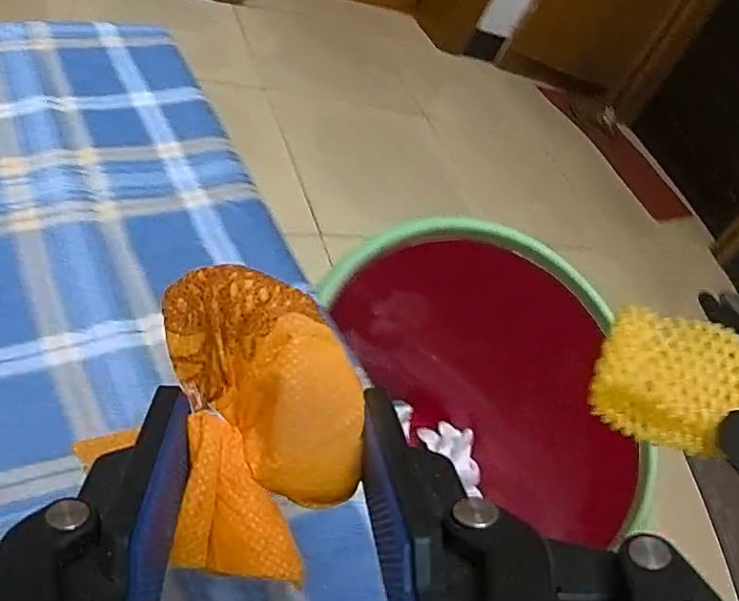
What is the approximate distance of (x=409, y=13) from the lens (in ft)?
7.136

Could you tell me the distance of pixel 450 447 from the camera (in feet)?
1.690

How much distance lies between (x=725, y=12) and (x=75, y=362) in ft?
9.335

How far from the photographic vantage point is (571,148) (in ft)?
6.653

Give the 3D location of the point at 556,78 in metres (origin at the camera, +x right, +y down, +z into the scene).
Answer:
(0.852, -0.949, 2.370)

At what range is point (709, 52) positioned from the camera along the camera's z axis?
7.085ft

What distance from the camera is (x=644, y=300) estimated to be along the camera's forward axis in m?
1.592

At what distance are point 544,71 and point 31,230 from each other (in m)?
2.471

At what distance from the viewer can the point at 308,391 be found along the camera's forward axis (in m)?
0.112

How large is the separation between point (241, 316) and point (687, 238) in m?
2.353

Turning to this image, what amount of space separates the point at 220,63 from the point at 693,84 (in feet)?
6.905

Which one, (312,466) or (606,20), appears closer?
(312,466)

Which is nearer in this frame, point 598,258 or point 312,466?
point 312,466

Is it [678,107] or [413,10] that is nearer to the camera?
[413,10]

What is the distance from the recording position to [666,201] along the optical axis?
2186 millimetres

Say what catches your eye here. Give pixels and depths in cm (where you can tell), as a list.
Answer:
- orange mesh [278,391]
- bin [636,487]: 32.5 cm

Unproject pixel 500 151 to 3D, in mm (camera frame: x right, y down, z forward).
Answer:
(410, -448, 1734)

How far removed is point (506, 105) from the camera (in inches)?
79.05
